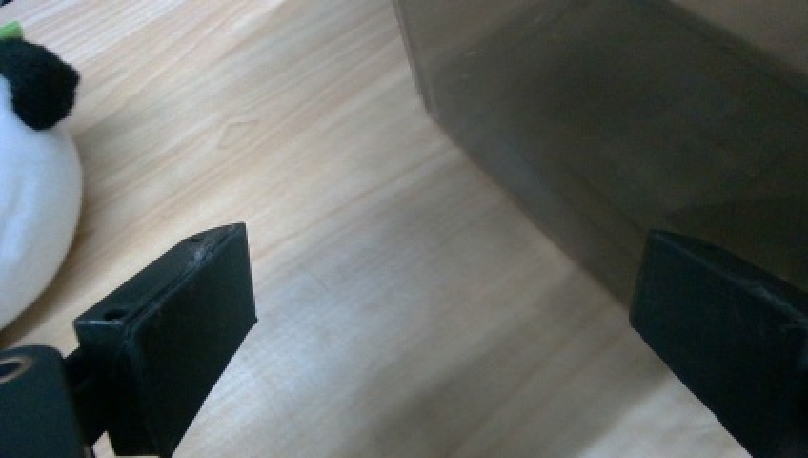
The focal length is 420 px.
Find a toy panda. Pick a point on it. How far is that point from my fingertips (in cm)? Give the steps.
Where the fingertips would meet: at (439, 256), depth: about 11.4 cm
Toy panda: at (40, 166), depth: about 13.5 cm
Forward = object depth - fingertip depth = 13.5 - 11.4 = 2.1 cm
Right of the fingertips: about -12.9 cm
Down from the fingertips: about -2.8 cm
Distance = sqrt(forward^2 + right^2 + down^2) = sqrt(2.1^2 + (-12.9)^2 + (-2.8)^2) = 13.4 cm
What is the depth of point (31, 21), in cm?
24.5
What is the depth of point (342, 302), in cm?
15.0
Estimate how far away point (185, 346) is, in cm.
7.0
